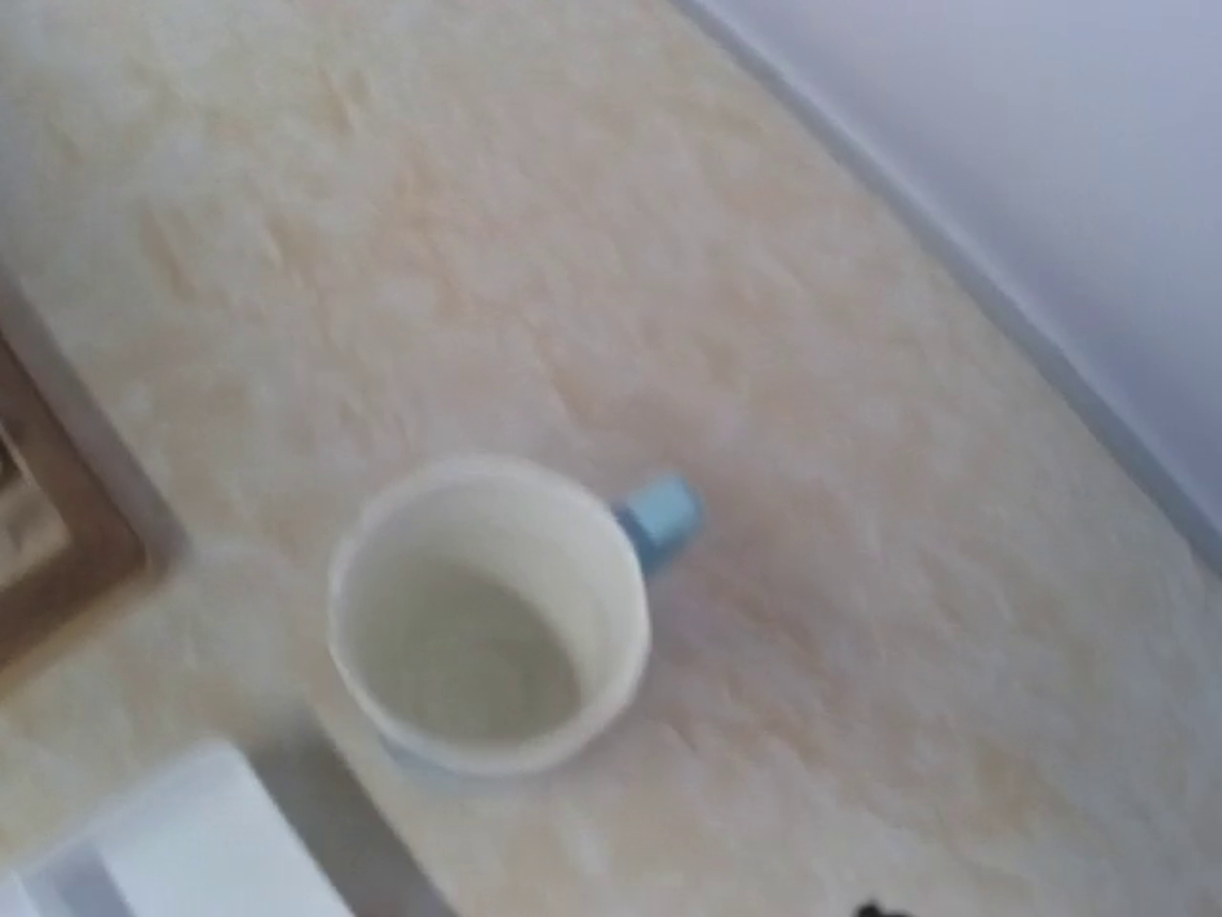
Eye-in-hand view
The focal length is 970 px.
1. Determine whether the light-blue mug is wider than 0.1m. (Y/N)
N.
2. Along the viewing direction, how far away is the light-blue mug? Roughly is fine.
0.33m.
